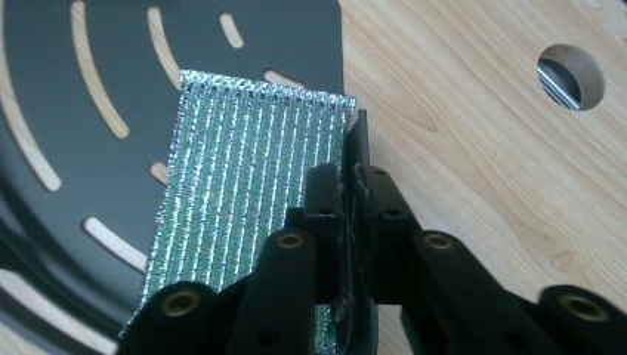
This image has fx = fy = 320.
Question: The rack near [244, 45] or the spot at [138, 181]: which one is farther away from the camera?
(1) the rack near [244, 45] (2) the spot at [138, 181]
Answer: 1

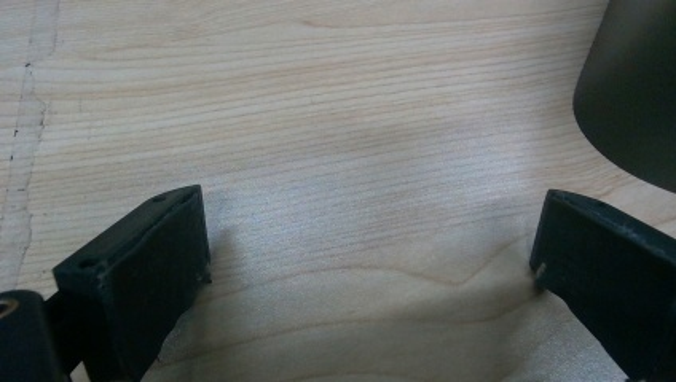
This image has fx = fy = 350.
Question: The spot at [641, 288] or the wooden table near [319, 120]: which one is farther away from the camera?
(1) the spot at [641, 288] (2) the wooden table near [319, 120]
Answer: 2

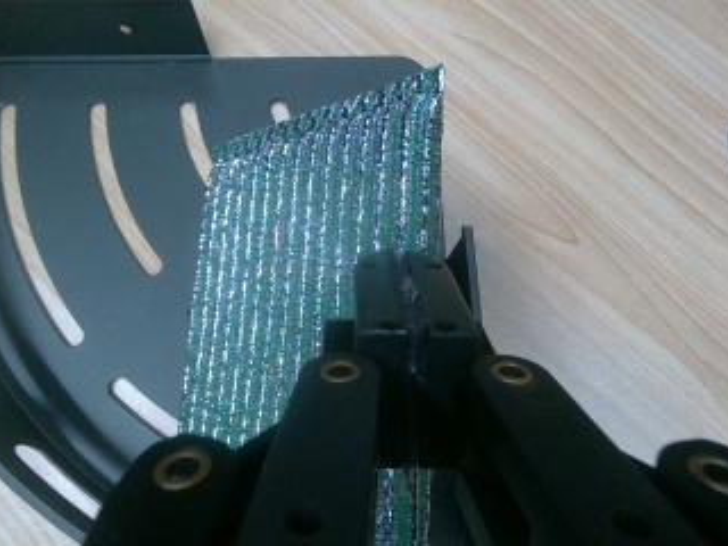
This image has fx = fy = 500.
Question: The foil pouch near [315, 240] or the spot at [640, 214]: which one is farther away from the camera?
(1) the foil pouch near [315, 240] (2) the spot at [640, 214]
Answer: 2

